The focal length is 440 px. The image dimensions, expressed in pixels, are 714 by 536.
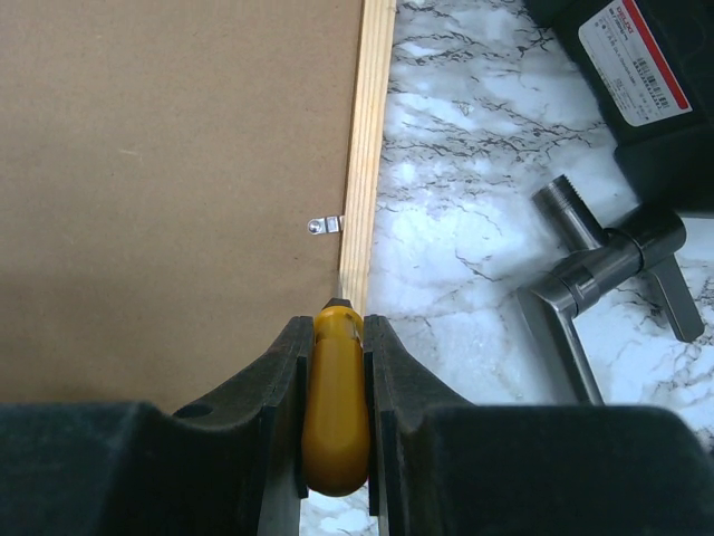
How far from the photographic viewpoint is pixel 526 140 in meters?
0.23

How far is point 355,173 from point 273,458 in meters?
0.16

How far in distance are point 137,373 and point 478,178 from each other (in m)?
0.20

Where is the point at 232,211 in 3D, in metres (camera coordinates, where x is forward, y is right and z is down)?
(0.218, -0.064, -0.029)

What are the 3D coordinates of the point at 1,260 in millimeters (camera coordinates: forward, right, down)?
(219, -182, -5)

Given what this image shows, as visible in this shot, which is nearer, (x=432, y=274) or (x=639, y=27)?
(x=639, y=27)

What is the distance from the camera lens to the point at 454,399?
0.08m

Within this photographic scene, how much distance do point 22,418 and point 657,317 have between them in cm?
29.3

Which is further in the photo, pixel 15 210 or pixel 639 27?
pixel 15 210

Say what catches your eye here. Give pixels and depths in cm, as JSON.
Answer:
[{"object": "small metal clip", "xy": [325, 226], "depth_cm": 22.1}]

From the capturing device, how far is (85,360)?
22.1cm

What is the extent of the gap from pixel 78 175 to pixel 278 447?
0.672 feet

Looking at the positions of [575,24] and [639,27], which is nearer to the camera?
[639,27]

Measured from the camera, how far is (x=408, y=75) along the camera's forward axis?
227 millimetres

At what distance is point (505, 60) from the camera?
0.23m

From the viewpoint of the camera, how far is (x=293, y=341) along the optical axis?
117mm

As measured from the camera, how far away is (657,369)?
0.25 meters

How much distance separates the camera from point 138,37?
215mm
